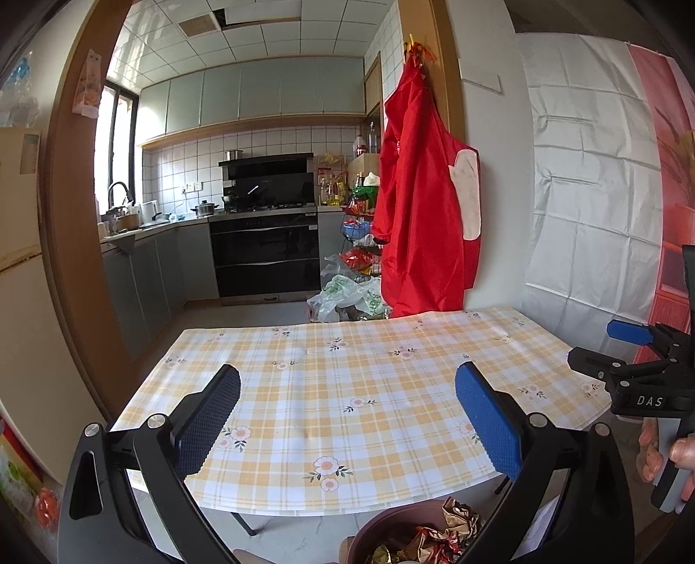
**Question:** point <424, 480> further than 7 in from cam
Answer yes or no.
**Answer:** Yes.

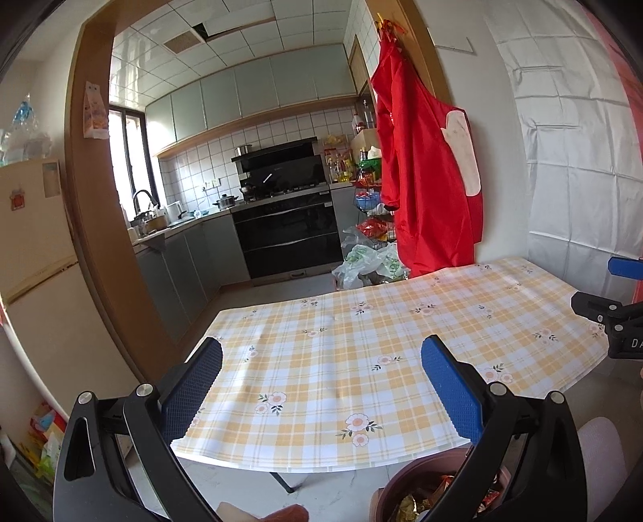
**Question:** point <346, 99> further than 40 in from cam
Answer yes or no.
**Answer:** Yes.

